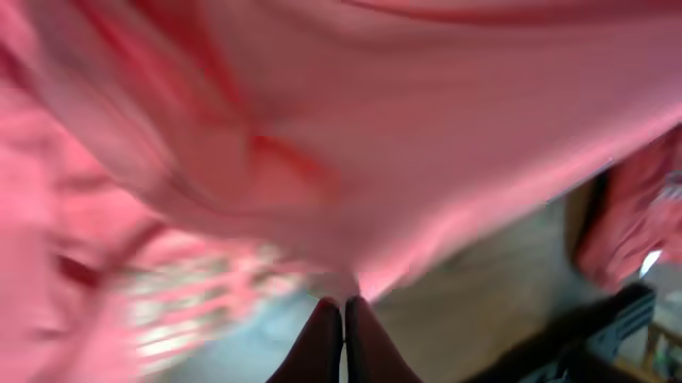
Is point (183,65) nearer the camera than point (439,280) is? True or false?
True.
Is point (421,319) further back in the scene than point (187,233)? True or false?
True.
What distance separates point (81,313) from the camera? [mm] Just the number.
212
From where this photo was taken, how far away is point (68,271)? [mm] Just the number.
206
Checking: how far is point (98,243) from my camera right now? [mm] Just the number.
208
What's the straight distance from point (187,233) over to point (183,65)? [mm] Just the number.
103
